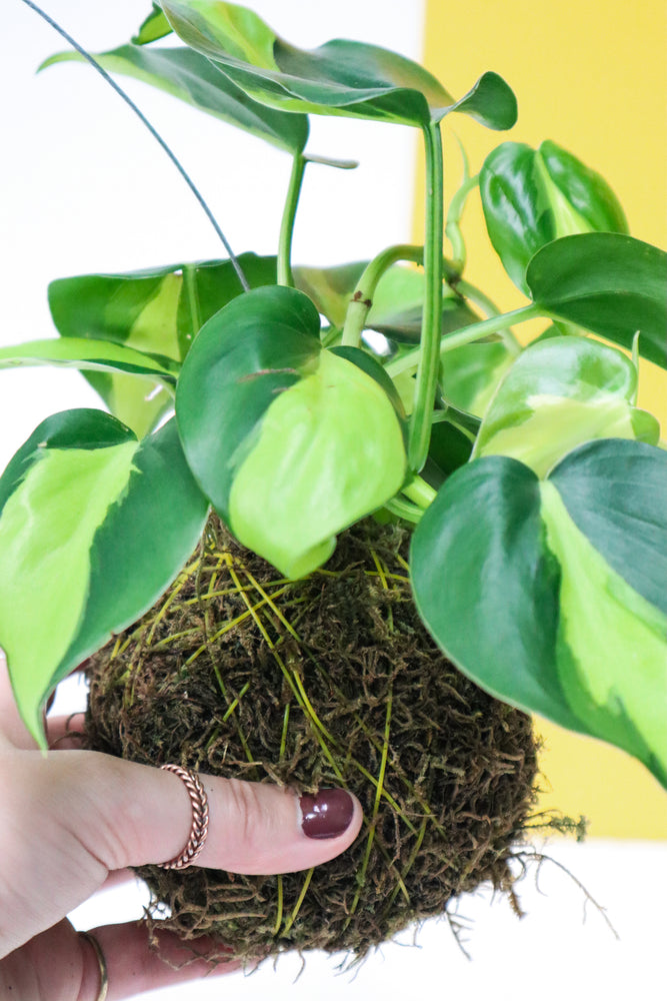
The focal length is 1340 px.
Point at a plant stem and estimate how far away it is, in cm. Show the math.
Position in the image: (429, 303)
Opposite edges: (417, 471), (438, 126)
Span in pixels = sqrt((438 - 417)**2 + (471 - 126)**2) = 346 px
Real span ~ 7.1 cm
Depth = focal length * real span / span in pixels = 1340 * 7.1 / 346 = 27.5 cm
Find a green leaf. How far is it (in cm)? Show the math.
Position in the image: (286, 428)
Opposite edges: (238, 300), (330, 553)
Span in pixels = sqrt((330 - 238)**2 + (553 - 300)**2) = 269 px
Real span ~ 4.9 cm
Depth = focal length * real span / span in pixels = 1340 * 4.9 / 269 = 24.4 cm
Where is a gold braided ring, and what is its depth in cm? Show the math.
Position in the image: (196, 818)
Opposite edges: (186, 868), (192, 772)
Span in pixels = sqrt((192 - 186)**2 + (868 - 772)**2) = 96 px
Real span ~ 2.1 cm
Depth = focal length * real span / span in pixels = 1340 * 2.1 / 96 = 29.3 cm
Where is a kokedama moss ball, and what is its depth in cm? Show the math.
Position in the image: (315, 735)
Opposite edges: (168, 591), (507, 888)
Span in pixels = sqrt((507 - 168)**2 + (888 - 591)**2) = 451 px
Real span ~ 10.3 cm
Depth = focal length * real span / span in pixels = 1340 * 10.3 / 451 = 30.6 cm
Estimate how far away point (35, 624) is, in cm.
25.1
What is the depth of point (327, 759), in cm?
29.7
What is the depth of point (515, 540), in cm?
24.2
